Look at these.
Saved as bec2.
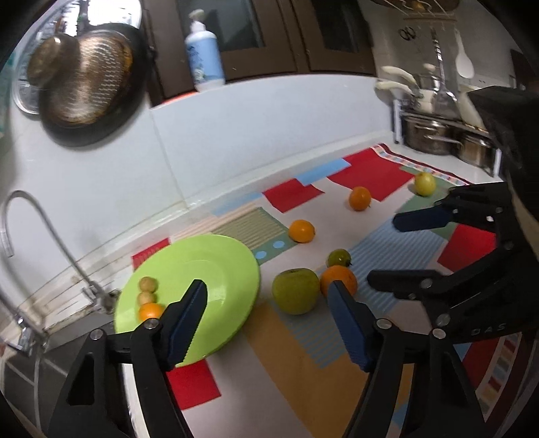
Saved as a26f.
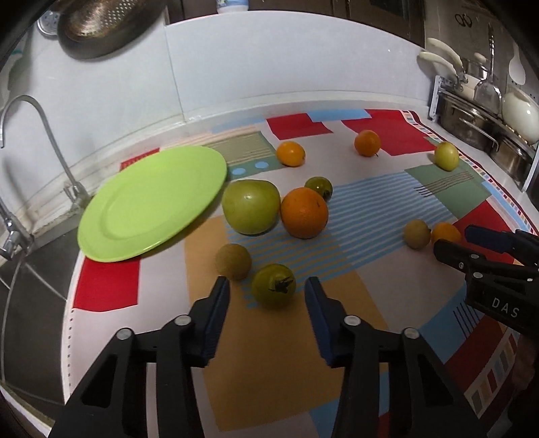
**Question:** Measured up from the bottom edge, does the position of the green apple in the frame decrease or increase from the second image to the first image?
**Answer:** decrease

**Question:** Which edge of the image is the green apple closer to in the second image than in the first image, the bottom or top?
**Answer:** top

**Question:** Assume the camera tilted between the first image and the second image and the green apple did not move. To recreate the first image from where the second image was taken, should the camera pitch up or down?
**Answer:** up

